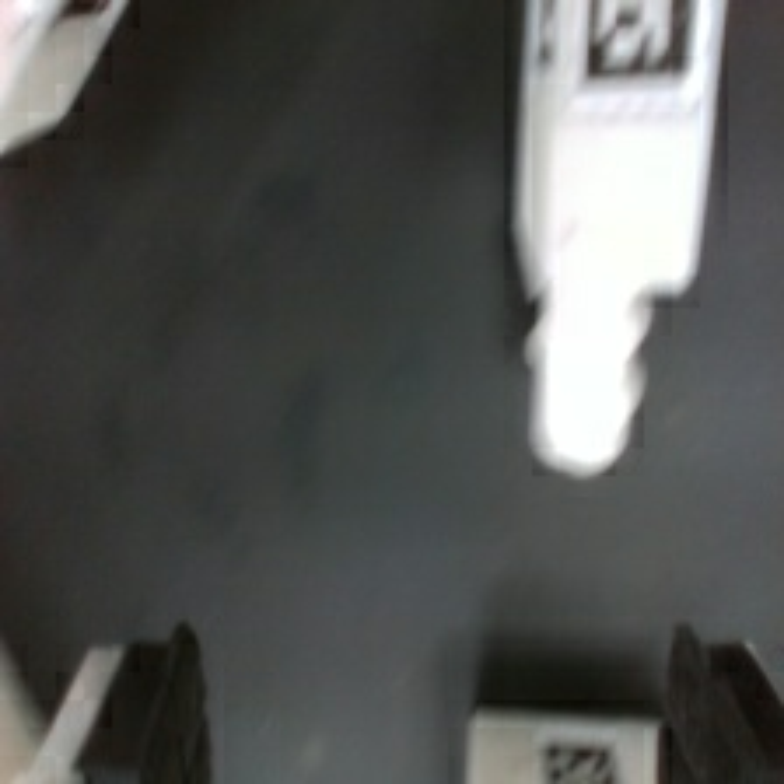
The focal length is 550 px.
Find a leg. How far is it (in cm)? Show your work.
Pixel: (600, 211)
Edges: (513, 228), (701, 241)
Size in pixels = √((701 − 513)² + (241 − 228)²) = 188 px
True size ≈ 4.5 cm
Distance from the camera = focal length × true size / size in pixels = 550 × 4.5 / 188 = 13.2 cm
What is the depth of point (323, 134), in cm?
13.8
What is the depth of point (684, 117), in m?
0.125
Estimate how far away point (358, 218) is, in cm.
14.2
